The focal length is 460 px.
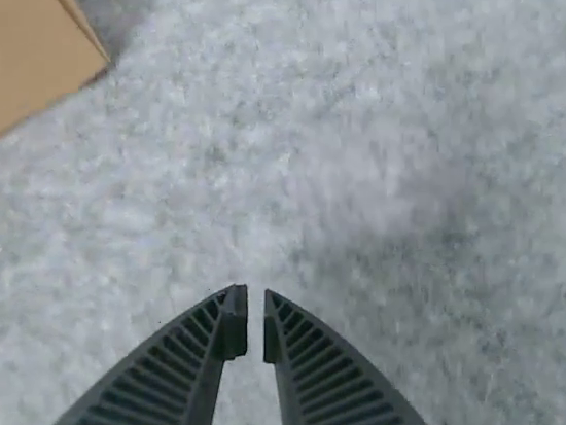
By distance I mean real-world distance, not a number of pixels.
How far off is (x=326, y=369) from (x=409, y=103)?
5.73 inches

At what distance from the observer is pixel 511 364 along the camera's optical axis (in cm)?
16.8

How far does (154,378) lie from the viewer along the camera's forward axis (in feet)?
0.302

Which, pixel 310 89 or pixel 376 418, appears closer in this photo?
pixel 376 418

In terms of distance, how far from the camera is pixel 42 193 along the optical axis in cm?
21.7

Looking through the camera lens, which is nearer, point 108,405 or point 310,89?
point 108,405

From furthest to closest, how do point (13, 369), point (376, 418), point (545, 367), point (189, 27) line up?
point (189, 27) > point (13, 369) > point (545, 367) > point (376, 418)

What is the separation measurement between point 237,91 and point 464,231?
4.74 inches

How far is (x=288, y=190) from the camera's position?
0.202 m

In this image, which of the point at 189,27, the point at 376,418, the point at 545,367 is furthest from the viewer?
the point at 189,27

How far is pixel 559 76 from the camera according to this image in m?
0.204

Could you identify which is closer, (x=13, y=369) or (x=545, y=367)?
(x=545, y=367)

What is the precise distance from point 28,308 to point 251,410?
10.5 cm

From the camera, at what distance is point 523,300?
17.5 centimetres

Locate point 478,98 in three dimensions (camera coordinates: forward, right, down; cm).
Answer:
(20.5, 8.5, -5.0)

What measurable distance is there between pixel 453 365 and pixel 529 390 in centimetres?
2.7

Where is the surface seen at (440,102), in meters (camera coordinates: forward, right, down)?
(0.207, 0.070, -0.049)

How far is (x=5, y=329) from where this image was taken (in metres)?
0.197

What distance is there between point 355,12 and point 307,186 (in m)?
0.093

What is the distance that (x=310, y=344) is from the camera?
0.110m

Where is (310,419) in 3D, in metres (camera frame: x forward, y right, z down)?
(0.086, 0.005, 0.039)

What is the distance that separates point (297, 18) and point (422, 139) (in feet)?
0.291

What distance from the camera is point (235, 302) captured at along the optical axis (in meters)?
0.122
